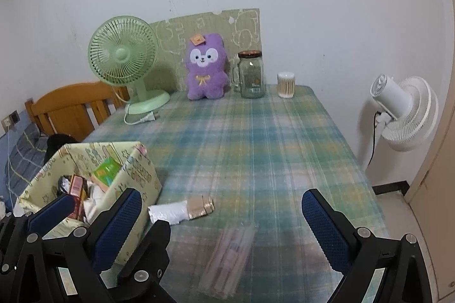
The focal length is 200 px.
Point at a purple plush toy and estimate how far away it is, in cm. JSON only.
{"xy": [207, 79], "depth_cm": 58.8}
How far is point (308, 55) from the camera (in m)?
0.60
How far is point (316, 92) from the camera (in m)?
0.67
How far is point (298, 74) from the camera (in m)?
0.64
